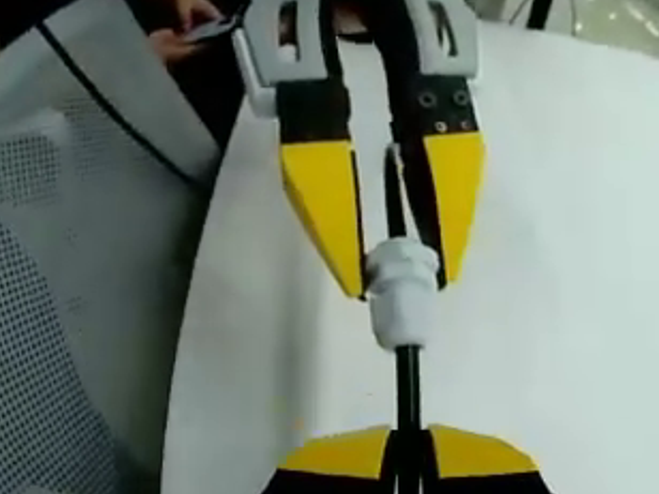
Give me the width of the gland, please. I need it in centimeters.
2.0 cm
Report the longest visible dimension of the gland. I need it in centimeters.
3.0 cm
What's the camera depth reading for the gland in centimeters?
12.5 cm
